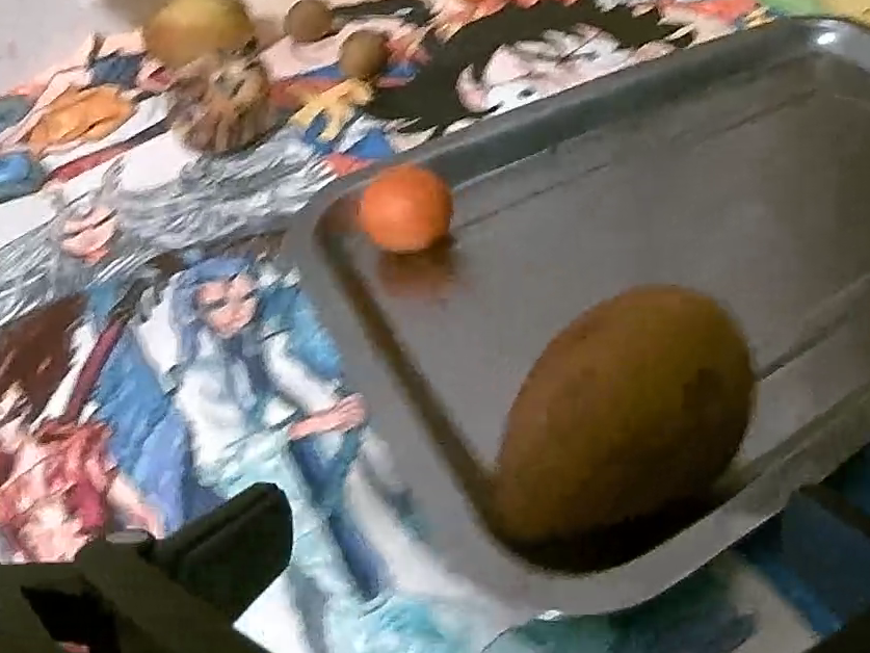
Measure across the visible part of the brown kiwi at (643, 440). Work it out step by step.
Real size ≈ 5.6 cm
Opposite edges: (523, 380), (721, 479)
Size in the image = √((721 − 523)² + (479 − 380)²) = 221 px
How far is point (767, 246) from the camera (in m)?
0.269
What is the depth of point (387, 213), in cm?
26.4
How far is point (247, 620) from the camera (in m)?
0.184
